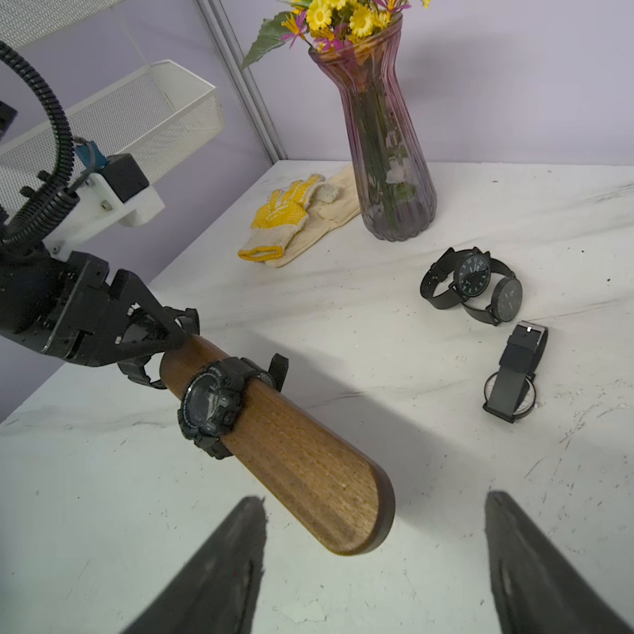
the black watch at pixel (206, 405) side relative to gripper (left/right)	left
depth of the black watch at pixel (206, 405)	10 inches
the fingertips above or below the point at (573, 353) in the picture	below
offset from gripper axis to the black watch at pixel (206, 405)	left 5 inches / down 3 inches
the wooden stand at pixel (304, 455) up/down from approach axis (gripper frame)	down 4 inches
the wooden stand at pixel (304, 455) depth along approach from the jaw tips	4 inches
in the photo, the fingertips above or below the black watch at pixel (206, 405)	below
